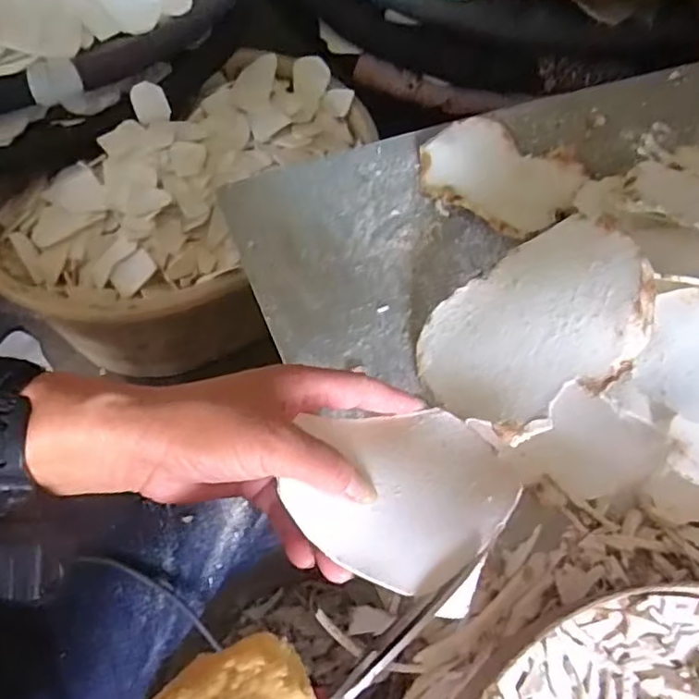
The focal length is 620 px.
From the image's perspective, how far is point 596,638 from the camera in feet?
1.071

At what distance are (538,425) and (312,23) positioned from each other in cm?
91.6

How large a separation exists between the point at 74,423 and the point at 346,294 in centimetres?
23.8

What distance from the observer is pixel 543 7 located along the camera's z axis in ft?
3.029

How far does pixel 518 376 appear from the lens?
0.378 meters

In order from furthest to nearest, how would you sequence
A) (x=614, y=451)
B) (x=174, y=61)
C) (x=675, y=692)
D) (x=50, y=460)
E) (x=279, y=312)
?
(x=174, y=61) → (x=279, y=312) → (x=614, y=451) → (x=675, y=692) → (x=50, y=460)

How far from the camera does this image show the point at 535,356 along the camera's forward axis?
14.92 inches

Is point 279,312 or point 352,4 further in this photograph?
point 352,4

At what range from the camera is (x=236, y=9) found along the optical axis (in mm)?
989

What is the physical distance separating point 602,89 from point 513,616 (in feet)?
1.551

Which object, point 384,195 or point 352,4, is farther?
point 352,4

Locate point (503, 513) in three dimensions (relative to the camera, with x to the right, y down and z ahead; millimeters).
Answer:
(75, 80, 305)

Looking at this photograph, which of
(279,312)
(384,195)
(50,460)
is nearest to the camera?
(50,460)

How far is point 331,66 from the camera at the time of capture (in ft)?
3.315

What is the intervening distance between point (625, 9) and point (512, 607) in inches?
35.96

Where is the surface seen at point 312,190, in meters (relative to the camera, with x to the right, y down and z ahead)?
(-0.030, -0.127, 0.499)

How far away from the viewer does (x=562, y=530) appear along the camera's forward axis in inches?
14.88

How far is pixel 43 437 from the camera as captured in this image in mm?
261

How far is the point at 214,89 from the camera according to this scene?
1.000 metres

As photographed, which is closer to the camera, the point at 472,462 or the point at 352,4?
the point at 472,462

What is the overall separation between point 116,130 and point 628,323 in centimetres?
77.3

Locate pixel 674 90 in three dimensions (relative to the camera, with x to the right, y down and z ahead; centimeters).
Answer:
(29.9, -23.9, 57.4)

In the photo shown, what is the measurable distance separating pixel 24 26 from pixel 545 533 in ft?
3.074
